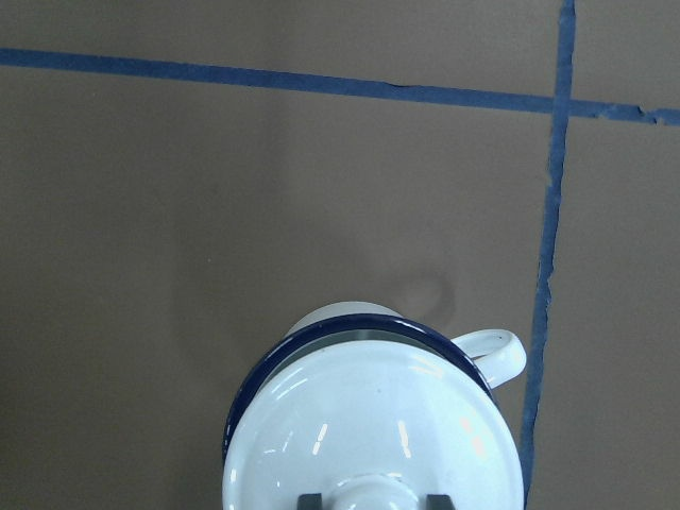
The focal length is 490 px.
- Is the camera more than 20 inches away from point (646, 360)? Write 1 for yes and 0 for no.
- 0
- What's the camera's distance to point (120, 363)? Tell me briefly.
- 11.4 inches or so.
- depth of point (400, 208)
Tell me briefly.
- The camera is 11.4 inches from point (400, 208).
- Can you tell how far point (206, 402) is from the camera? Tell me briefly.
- Point (206, 402) sits about 11.4 inches away.
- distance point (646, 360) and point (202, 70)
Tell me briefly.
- Close to 12.3 inches.
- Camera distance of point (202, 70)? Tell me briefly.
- The depth is 11.2 inches.
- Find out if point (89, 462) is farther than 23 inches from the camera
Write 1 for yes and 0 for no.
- 0
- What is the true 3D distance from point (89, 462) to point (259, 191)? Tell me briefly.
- Around 7.4 inches, point to point.
